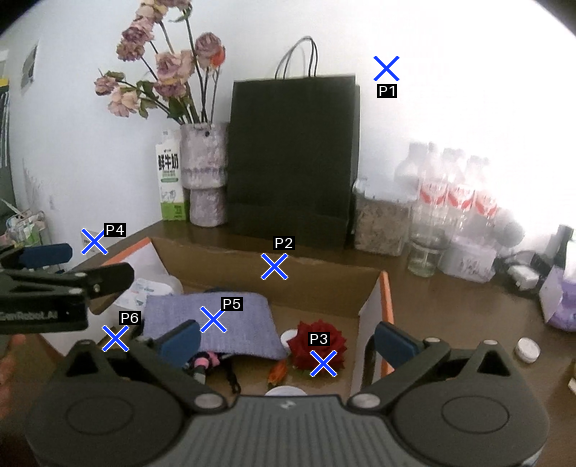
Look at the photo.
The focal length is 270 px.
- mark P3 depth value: 9.4 inches
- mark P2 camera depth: 12.8 inches
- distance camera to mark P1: 16.6 inches
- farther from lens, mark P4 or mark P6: Mark P4
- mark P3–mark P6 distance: 9.6 inches
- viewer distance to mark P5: 10.0 inches
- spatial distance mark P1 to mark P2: 18.5 inches
